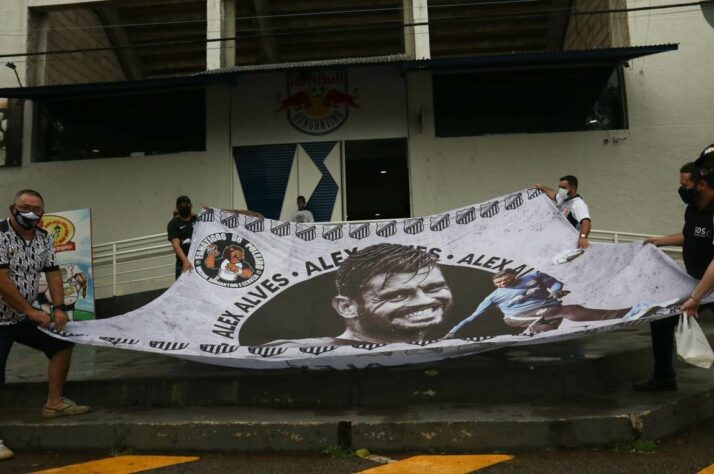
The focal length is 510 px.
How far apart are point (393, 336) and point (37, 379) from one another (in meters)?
3.44

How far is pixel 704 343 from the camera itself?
3564 millimetres

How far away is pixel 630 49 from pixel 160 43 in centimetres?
1047

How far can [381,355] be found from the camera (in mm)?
3873

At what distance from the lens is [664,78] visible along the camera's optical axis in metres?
10.2

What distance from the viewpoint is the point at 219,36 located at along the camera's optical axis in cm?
1086

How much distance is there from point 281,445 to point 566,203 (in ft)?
14.4

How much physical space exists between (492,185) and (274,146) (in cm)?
466

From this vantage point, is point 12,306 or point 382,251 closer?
point 12,306

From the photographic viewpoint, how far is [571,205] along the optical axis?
6.09 metres

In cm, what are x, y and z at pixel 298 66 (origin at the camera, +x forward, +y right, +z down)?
(946, -108, -315)

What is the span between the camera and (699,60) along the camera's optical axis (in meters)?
10.2

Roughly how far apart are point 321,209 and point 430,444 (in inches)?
304

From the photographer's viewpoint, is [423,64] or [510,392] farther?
[423,64]

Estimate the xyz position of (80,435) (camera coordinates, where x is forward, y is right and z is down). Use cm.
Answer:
(389, -210, 151)

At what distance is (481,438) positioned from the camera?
3598mm

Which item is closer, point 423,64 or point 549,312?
point 549,312

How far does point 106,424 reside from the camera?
153 inches

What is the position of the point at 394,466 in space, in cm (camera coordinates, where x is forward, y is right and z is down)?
(333, 24, 149)

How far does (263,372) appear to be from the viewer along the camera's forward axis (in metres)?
4.48

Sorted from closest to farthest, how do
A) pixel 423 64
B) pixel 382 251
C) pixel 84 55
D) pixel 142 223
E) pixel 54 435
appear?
pixel 54 435
pixel 382 251
pixel 423 64
pixel 142 223
pixel 84 55

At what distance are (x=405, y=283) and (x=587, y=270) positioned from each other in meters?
1.65

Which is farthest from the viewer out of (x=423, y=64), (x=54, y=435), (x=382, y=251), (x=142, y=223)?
(x=142, y=223)
